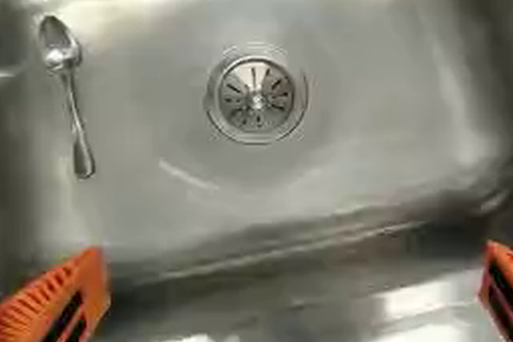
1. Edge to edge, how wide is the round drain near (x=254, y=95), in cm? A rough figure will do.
About 10 cm.
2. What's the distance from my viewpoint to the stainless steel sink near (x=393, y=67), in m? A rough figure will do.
About 0.54 m.
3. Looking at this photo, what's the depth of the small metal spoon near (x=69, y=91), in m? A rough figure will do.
About 0.52 m.
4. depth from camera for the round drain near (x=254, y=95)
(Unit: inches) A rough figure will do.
About 21 in.
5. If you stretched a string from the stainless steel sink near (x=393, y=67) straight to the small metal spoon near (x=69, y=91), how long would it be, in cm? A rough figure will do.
About 35 cm.
